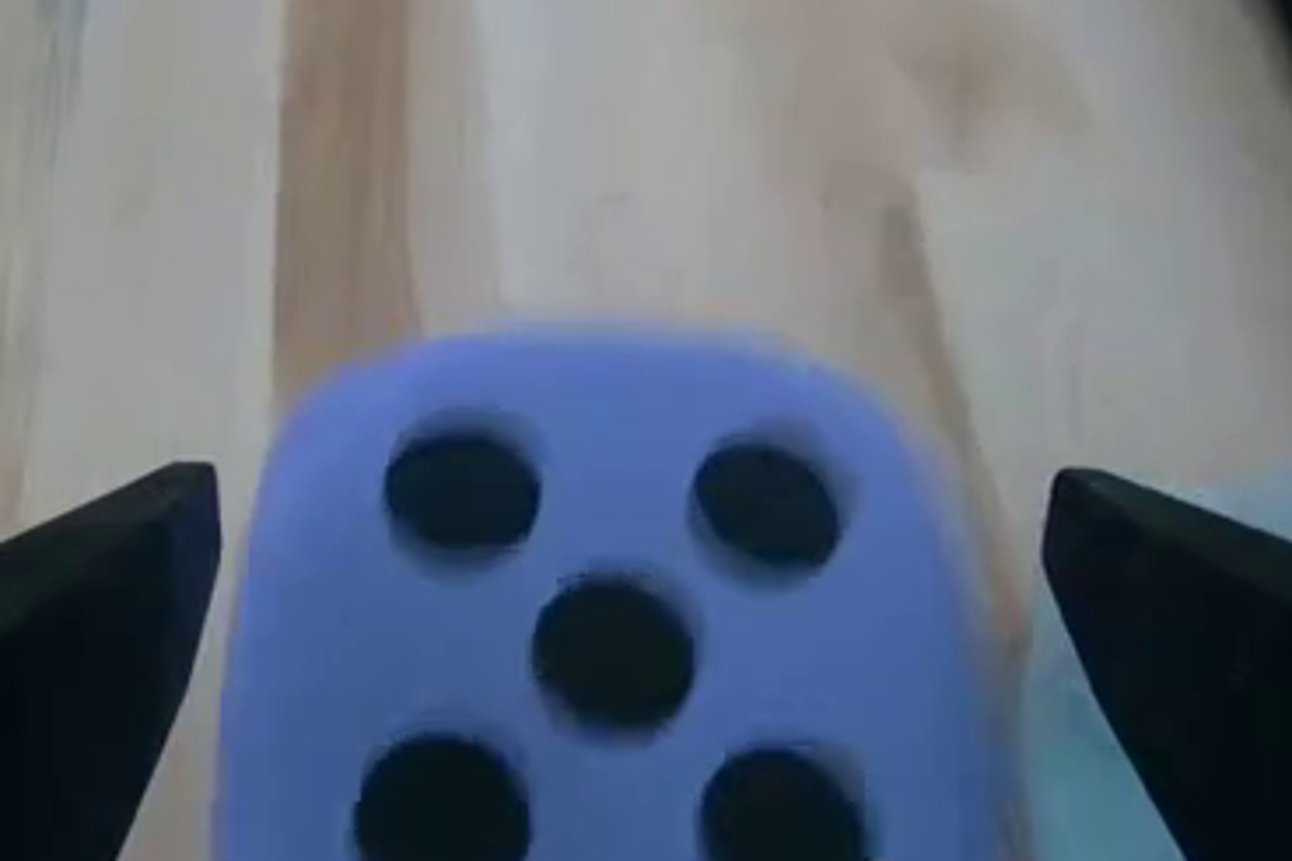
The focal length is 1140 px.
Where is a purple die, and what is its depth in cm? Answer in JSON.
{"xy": [610, 701], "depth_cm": 11.4}
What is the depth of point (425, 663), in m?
0.115
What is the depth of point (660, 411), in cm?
12.9
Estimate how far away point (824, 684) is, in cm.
11.6
